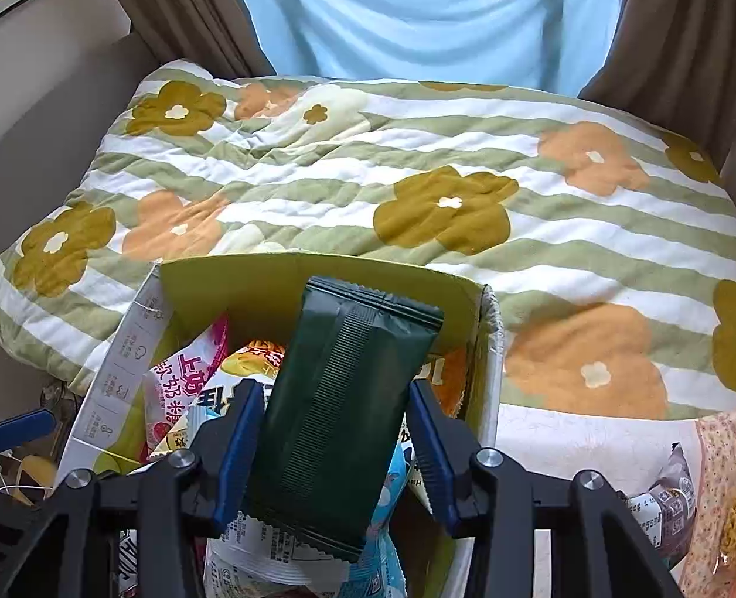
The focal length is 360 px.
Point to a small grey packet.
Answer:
(671, 491)

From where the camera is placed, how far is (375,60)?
3.601 feet

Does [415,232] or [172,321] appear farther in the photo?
[415,232]

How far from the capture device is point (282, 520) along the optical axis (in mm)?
105

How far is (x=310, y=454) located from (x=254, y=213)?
2.231ft

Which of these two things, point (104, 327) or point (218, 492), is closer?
point (218, 492)

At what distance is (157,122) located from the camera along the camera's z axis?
2.677 ft

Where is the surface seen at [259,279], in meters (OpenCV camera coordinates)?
(-0.073, -0.013, 0.237)

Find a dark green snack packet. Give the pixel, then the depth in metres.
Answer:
(337, 414), 0.114 metres

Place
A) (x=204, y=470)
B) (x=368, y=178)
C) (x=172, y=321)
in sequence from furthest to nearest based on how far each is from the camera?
(x=368, y=178) → (x=172, y=321) → (x=204, y=470)

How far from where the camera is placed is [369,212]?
2.179 ft

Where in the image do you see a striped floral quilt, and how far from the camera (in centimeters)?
[390, 180], 71.2 centimeters

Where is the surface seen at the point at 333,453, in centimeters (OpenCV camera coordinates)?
(-1.1, 5.1, 11.1)

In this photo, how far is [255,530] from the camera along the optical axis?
108 millimetres

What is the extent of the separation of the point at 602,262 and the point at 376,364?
583 mm

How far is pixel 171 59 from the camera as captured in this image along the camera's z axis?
0.998m

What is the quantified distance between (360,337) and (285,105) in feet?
3.207

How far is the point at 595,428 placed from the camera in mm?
261

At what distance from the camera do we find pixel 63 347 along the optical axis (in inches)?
20.69

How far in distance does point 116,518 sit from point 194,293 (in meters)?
0.217

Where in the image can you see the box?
[238,280]
